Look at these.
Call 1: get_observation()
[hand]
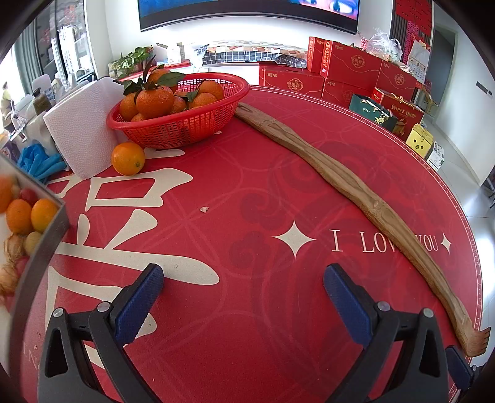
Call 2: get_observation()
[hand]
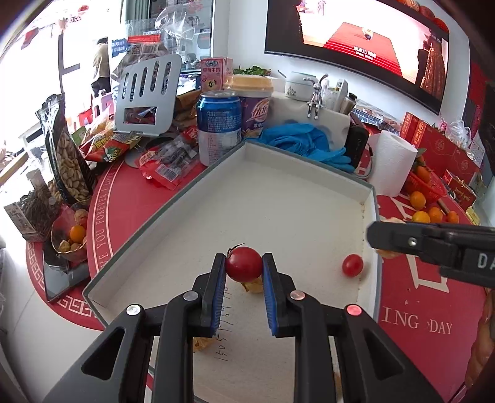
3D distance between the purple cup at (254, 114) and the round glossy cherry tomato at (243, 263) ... 242 mm.
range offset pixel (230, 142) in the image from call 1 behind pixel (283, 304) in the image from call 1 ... 91 mm.
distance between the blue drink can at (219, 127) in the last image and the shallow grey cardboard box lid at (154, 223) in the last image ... 149 mm.
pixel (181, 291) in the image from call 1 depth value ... 106 mm.
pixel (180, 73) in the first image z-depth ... 170 mm.
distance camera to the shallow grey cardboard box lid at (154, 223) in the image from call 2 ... 167 mm.
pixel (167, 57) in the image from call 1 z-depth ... 1141 mm.
